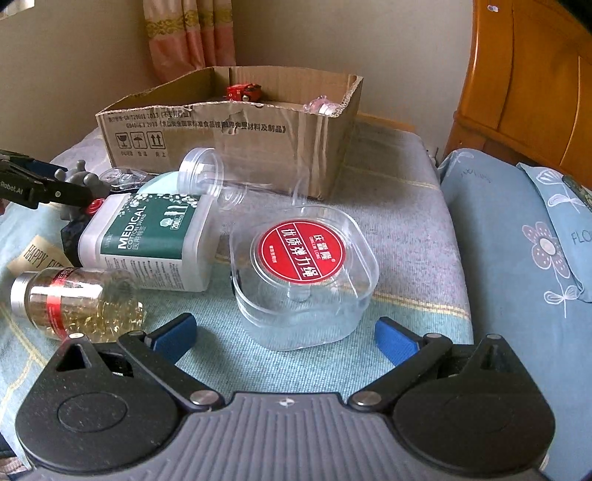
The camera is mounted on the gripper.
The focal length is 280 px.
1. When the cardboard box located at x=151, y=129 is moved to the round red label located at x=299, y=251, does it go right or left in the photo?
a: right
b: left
a
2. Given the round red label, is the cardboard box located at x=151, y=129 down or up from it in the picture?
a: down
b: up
b
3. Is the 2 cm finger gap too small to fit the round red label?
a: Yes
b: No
a
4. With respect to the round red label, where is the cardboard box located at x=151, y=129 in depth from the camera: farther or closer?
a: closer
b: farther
b
